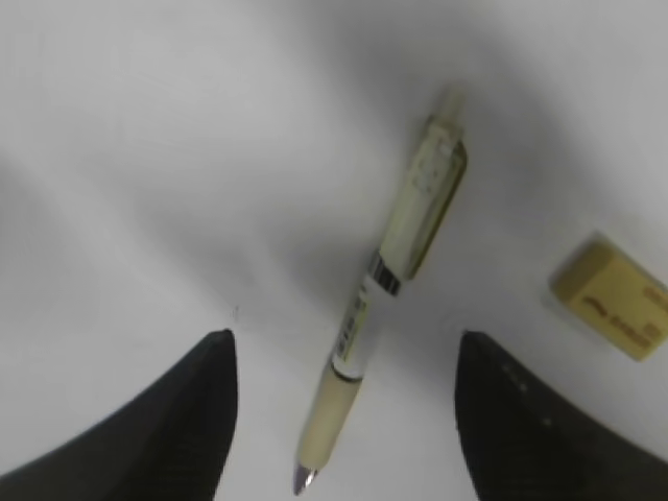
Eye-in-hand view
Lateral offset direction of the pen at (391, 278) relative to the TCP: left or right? right
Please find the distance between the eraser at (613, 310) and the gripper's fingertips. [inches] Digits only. 3.6
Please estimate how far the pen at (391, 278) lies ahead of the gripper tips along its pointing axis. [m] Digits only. 0.042
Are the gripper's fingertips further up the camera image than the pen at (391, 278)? no
